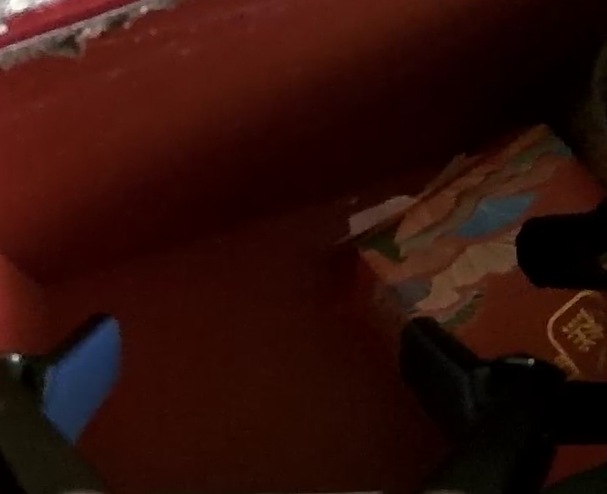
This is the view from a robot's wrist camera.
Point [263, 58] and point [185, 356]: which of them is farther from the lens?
point [185, 356]
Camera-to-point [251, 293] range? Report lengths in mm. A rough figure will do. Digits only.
235
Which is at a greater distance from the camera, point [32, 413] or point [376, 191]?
point [376, 191]
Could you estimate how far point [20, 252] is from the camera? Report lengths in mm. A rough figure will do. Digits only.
211
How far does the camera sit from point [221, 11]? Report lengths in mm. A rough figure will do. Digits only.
138
